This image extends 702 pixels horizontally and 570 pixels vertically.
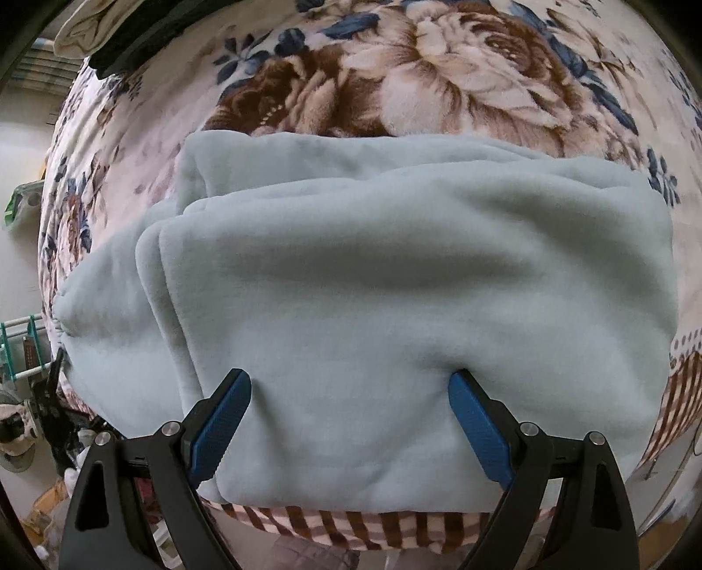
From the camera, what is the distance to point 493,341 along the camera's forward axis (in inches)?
3.90

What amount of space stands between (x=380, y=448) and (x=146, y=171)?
27.0 centimetres

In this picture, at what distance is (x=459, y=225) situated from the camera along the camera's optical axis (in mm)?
93

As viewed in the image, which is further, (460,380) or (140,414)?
(140,414)

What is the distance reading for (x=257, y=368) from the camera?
0.375ft

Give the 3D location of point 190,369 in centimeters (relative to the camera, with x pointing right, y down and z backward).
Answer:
(-7.9, 3.6, -11.8)

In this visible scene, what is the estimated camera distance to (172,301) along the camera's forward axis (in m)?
0.11

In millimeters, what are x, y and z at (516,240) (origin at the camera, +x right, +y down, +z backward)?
(72, -25, -94)

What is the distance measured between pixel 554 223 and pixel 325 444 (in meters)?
0.15

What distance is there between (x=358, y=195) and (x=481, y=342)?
7.7 cm

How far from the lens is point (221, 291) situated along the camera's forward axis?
0.359ft

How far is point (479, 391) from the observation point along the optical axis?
88 mm

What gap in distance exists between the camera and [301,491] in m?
0.11

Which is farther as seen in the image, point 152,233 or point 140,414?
point 140,414

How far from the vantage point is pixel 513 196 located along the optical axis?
90 mm

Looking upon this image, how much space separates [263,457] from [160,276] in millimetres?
101

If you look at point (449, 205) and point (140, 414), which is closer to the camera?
point (449, 205)

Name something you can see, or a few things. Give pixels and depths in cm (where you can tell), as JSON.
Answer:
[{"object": "pale blue-grey fleece pants", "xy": [395, 272], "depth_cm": 10.2}, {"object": "flowered blanket", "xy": [438, 74]}, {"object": "cream cloth", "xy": [82, 31]}, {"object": "dark garment", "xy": [132, 39]}, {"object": "teal rack", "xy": [22, 347]}]
